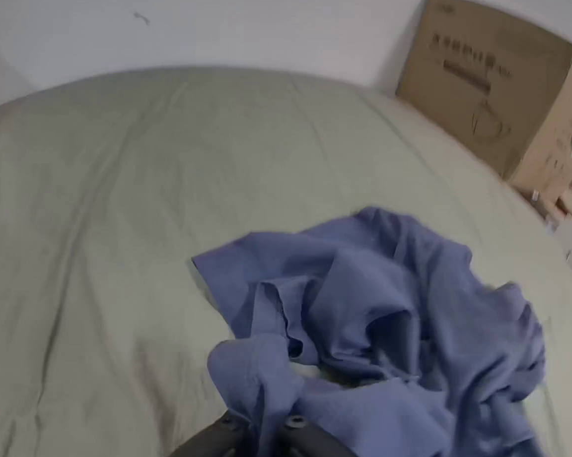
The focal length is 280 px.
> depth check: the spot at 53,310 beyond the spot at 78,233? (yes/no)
No.
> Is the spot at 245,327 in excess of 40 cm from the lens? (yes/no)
No.
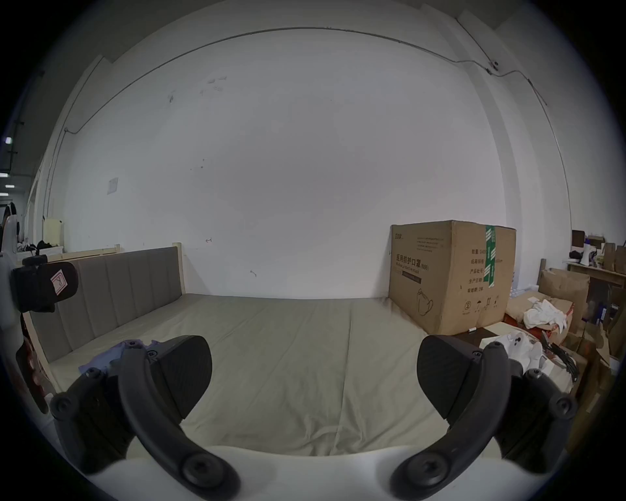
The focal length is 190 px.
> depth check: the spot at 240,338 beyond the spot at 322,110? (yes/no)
No.
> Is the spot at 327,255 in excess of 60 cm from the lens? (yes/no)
Yes.
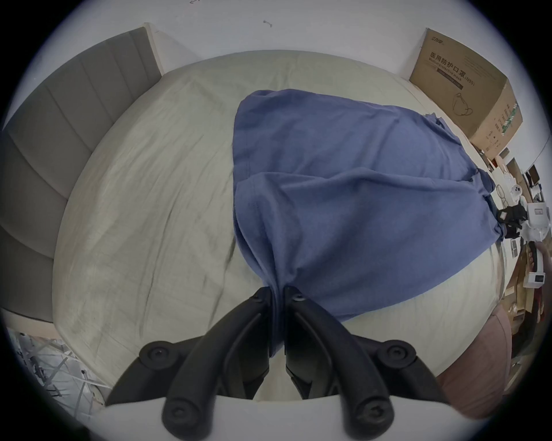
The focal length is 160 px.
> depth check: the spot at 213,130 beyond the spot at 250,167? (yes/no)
Yes.
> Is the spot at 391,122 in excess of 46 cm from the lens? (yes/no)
No.
